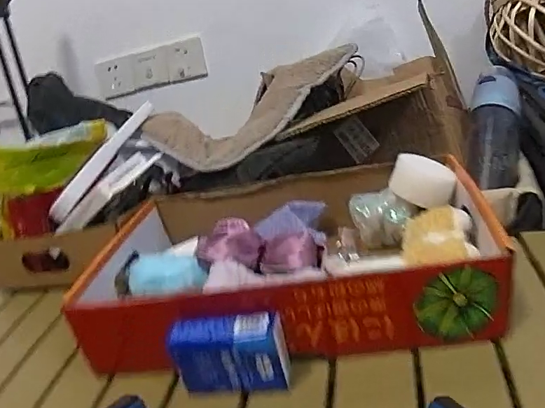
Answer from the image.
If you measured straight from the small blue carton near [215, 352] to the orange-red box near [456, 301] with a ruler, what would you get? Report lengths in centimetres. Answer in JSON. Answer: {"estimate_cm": 15.9}
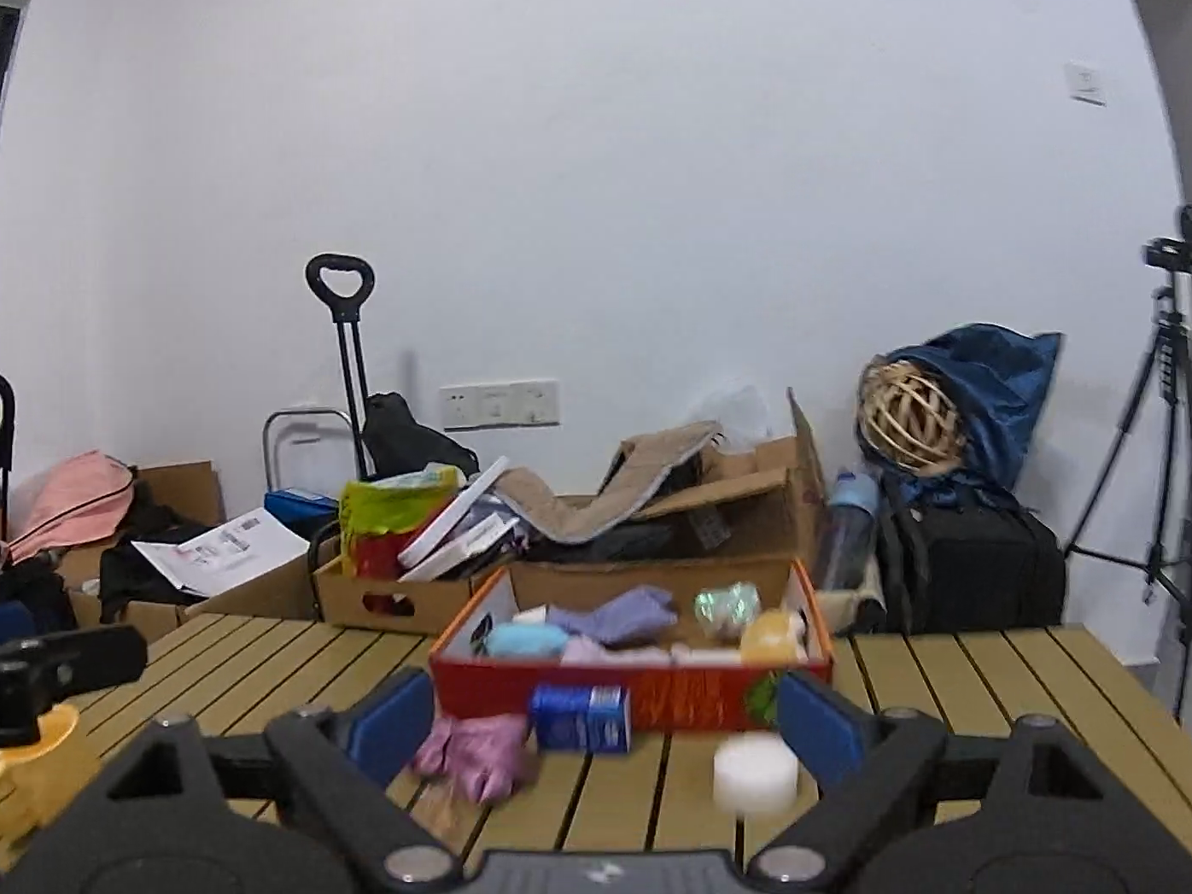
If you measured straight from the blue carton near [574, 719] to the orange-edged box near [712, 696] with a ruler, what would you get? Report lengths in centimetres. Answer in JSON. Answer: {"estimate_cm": 10.6}
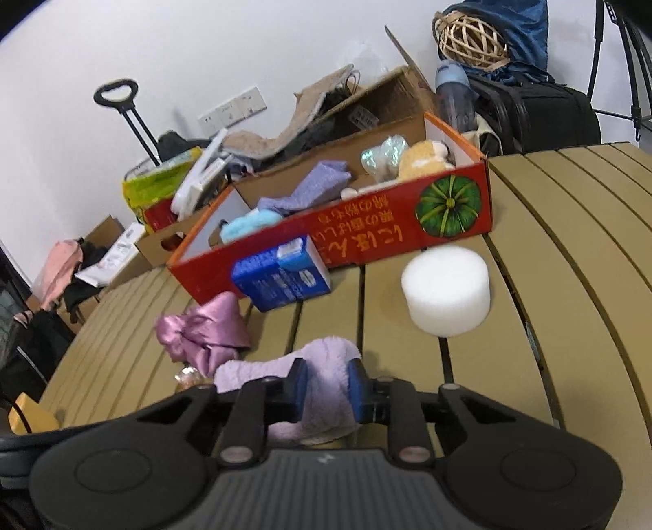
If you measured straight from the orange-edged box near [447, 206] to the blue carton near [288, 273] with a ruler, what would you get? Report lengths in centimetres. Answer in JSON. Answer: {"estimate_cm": 14.0}
